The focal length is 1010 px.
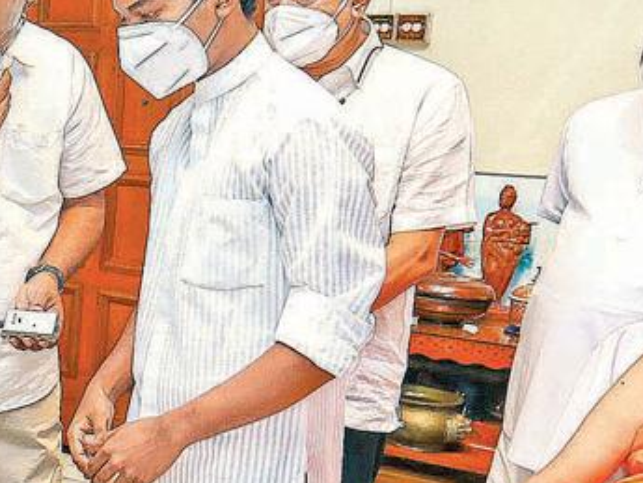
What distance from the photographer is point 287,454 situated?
1450 millimetres

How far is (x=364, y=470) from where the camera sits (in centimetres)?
211

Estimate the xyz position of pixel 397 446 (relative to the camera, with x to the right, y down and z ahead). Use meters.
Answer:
(0.23, 0.61, 3.07)

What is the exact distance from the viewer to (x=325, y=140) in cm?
138

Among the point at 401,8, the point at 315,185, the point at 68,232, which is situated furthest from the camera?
the point at 401,8

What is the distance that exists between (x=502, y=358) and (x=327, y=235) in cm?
169

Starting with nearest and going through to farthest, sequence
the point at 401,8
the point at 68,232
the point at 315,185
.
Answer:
the point at 315,185
the point at 68,232
the point at 401,8

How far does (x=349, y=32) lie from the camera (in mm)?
2150

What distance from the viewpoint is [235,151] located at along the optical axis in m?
1.41

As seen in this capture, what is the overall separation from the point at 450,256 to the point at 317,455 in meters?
1.88

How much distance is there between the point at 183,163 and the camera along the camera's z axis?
1487 mm

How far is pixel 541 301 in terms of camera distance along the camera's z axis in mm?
2395

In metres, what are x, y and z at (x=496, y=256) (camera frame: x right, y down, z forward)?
(0.53, 0.05, 3.23)

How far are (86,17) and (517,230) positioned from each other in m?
1.83

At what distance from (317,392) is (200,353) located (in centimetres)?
19

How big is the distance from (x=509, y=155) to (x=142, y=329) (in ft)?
6.64

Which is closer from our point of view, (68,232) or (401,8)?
(68,232)

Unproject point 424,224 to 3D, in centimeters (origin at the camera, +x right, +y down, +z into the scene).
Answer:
(20, -3, 212)

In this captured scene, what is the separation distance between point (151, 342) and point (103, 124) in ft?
2.64

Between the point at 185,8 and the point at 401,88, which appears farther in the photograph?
the point at 401,88

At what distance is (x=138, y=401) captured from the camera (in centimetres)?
152

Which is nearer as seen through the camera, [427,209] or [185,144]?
[185,144]

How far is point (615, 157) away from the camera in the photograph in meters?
2.35
